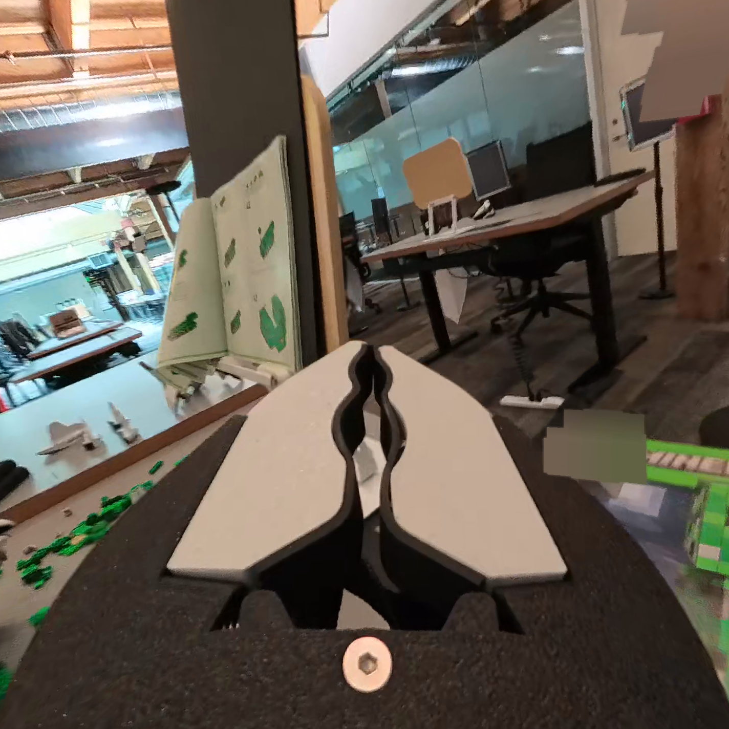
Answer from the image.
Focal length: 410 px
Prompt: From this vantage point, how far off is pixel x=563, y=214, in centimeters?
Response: about 140.2 cm

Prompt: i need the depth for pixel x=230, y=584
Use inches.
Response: about 2.4 in

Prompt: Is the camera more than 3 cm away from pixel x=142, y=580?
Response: yes

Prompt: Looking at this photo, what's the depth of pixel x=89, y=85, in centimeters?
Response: about 423.5 cm

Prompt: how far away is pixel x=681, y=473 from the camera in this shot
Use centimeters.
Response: about 23.8 cm

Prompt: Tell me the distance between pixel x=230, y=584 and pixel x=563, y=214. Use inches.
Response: about 63.1 in

